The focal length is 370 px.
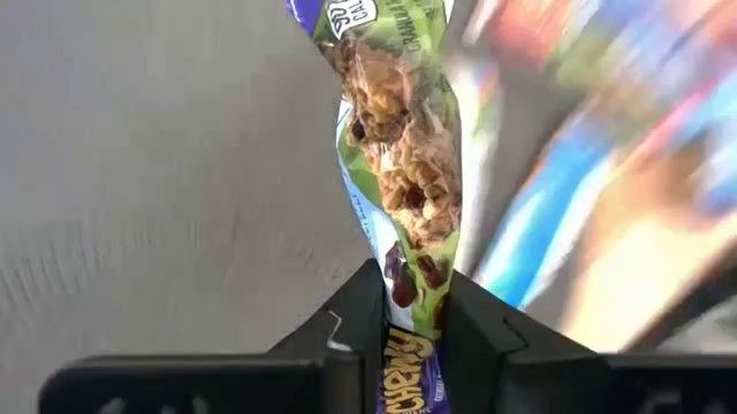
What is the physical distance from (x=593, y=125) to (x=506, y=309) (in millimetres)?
177

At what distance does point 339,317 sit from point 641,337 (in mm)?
256

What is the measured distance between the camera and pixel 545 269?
195 millimetres

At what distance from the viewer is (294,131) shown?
180 mm

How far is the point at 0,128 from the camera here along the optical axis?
15.8cm

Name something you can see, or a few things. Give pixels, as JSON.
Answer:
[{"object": "green-and-purple bar", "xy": [402, 150]}]

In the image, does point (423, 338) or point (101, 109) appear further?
point (101, 109)

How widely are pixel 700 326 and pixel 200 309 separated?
31.0 centimetres

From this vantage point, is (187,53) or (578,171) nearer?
(187,53)

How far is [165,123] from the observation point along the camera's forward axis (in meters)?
0.169

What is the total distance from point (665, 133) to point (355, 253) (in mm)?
196

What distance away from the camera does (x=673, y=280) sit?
239mm

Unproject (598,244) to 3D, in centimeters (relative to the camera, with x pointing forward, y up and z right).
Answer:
(22.5, -2.1, 13.8)

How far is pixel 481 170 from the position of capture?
0.662ft

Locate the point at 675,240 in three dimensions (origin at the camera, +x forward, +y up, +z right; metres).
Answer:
(0.236, -0.020, 0.194)

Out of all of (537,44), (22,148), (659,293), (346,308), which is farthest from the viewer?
(659,293)

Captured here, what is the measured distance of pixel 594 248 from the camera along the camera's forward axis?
225 millimetres

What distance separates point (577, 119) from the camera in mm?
205
